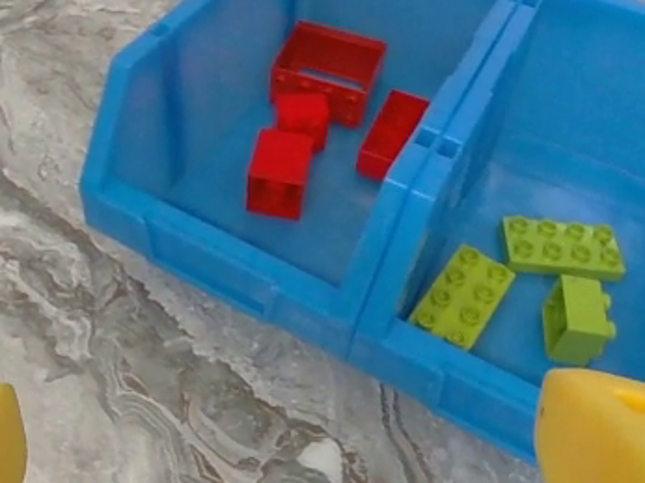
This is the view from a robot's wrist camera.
- If this photo were printed across a two-page spread, which page would the green lego at pixel column 465, row 293 be on, left or right?
- right
- With pixel x increasing to the right, is the image centre's x minus the green brick at pixel column 576, row 329's x-coordinate positive or negative?
- negative
- Which way should the wrist camera pan, right or left, to bring the green lego at pixel column 465, row 293 to the middle of the image?
- right
